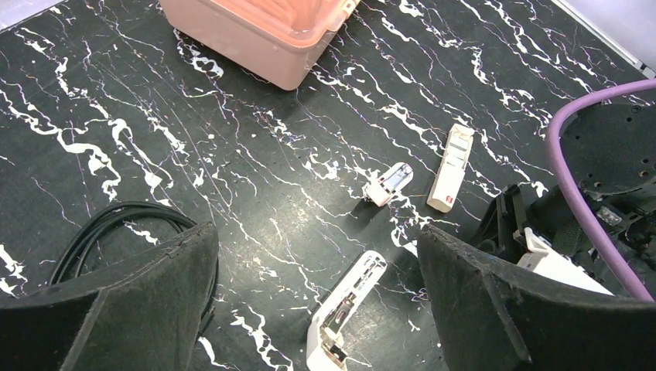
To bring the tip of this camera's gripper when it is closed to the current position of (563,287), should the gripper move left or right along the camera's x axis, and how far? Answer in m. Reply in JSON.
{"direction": "right", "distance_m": 0.061}

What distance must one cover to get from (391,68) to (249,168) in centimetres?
24.7

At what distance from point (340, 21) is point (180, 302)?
0.313 meters

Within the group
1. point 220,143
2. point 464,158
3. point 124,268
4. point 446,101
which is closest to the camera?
point 124,268

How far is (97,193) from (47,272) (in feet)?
0.282

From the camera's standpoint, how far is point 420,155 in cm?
43.3

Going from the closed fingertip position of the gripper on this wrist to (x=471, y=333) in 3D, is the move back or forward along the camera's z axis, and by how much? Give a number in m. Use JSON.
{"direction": "back", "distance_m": 0.053}

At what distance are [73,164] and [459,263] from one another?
39.8 cm

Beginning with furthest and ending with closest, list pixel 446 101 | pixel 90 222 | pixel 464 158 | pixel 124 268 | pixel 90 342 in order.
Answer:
pixel 446 101 > pixel 464 158 > pixel 90 222 > pixel 124 268 > pixel 90 342

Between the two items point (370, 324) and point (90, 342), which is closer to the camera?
point (90, 342)

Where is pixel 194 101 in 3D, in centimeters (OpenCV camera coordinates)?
(-15.3, -10.4, 39.9)

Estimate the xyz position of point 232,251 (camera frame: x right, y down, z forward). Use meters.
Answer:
(-0.095, 0.067, 0.354)

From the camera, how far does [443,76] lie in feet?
1.580

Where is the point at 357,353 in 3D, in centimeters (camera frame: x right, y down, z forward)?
(3.7, 17.1, 34.5)

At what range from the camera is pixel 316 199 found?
38.9 cm

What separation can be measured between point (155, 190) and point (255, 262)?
134mm

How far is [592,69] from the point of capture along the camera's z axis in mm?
545

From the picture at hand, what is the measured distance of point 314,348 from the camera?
9.67 inches

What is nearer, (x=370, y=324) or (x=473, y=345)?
(x=473, y=345)

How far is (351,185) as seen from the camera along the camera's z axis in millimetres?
402

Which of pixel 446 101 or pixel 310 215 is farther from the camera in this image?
pixel 446 101

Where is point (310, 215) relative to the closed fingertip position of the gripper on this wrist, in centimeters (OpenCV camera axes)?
(-1.1, 1.3, 23.3)

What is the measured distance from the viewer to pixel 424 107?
0.458 m

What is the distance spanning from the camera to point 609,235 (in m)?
0.272

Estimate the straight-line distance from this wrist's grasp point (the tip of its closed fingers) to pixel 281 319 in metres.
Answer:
0.229

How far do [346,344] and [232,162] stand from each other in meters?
0.234

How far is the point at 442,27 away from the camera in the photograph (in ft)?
1.678
